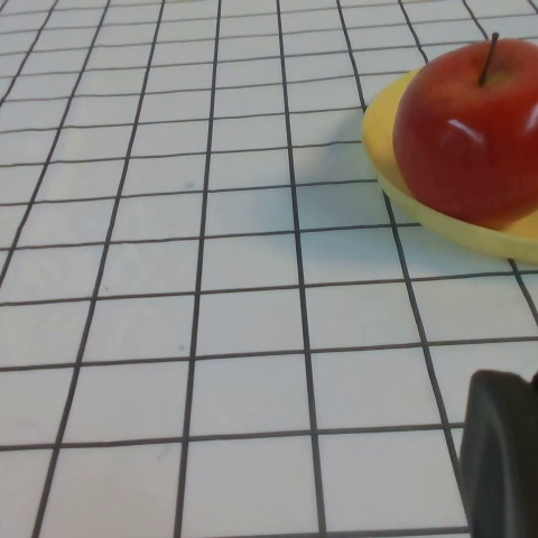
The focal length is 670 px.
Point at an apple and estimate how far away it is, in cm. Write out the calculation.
Location: (487, 140)
Endpoints: (449, 51), (529, 212)
Size in the image = √((529 − 449)² + (212 − 51)²) = 180 px
True size ≈ 8.1 cm
Depth = focal length × true size ÷ size in the image = 670 × 8.1 ÷ 180 = 30.1 cm
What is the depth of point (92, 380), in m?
0.28
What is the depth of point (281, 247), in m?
0.33
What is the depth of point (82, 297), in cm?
31.9
